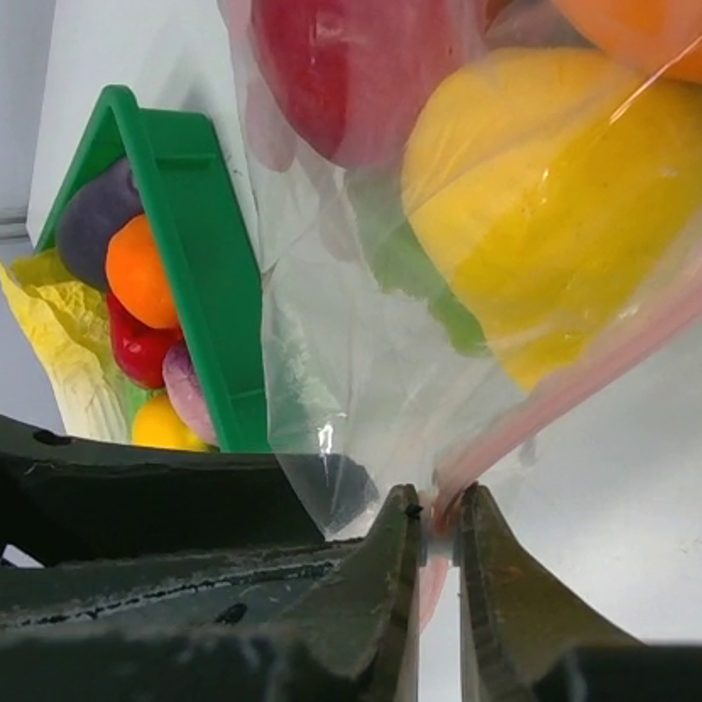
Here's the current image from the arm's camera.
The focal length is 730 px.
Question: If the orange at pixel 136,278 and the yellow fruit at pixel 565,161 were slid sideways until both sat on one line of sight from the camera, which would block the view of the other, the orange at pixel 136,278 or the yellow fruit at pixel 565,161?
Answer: The yellow fruit.

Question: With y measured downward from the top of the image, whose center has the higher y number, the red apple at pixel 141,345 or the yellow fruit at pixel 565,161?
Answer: The red apple.

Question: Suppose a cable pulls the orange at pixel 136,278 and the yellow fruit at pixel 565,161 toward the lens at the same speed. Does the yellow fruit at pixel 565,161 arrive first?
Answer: Yes.

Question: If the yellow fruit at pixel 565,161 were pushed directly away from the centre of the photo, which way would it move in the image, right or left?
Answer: Right.

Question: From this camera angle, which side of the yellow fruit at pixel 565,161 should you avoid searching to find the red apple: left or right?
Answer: Right.

